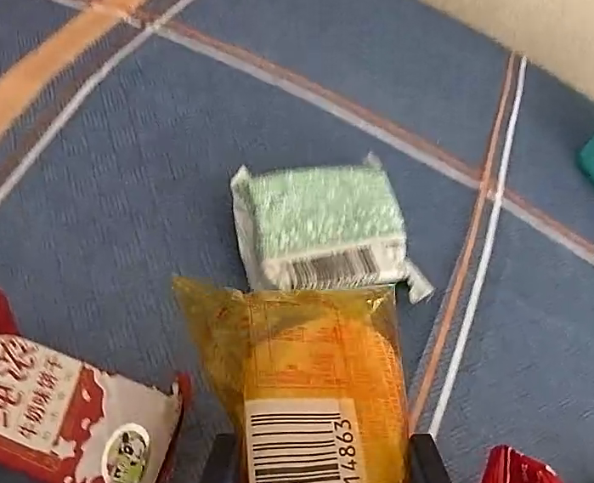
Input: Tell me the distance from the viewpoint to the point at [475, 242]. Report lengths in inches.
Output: 9.3 inches.
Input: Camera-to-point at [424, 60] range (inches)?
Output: 11.8 inches.
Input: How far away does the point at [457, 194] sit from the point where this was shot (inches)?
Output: 9.8 inches.
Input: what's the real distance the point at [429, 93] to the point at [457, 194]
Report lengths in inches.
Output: 2.8 inches.
